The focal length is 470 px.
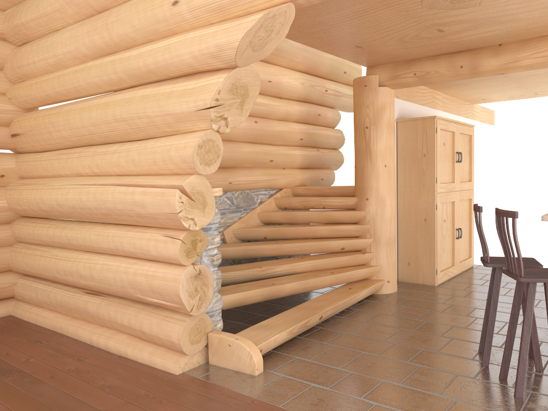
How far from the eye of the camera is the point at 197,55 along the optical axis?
359cm

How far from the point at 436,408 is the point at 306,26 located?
3481mm

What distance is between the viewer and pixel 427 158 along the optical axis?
22.1ft

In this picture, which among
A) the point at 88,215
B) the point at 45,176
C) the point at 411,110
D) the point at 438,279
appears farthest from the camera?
the point at 411,110

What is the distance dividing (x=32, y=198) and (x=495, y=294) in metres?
4.68

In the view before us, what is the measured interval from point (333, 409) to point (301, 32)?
3.49 meters

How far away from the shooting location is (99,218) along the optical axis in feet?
14.9

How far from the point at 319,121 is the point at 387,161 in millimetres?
1665

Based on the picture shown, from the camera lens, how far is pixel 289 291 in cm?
516

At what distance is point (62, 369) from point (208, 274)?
1.48m

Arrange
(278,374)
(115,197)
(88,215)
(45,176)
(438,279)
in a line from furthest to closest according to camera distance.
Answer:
(438,279), (45,176), (88,215), (115,197), (278,374)

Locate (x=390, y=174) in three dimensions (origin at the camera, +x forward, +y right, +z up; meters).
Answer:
(6.41, 1.58, 0.42)

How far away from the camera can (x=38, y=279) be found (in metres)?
5.62

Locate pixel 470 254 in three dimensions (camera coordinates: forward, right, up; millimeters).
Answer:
(8062, 3341, -832)

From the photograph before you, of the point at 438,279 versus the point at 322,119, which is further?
the point at 322,119

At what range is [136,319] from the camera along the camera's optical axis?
426cm

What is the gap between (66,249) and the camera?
513 centimetres

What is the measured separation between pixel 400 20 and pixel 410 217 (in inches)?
127

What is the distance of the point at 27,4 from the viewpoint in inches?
205

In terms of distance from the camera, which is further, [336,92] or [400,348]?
[336,92]

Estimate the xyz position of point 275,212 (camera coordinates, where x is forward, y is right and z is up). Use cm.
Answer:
(654, 2, -9)

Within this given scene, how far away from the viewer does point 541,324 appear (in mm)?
4962

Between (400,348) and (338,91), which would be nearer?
(400,348)
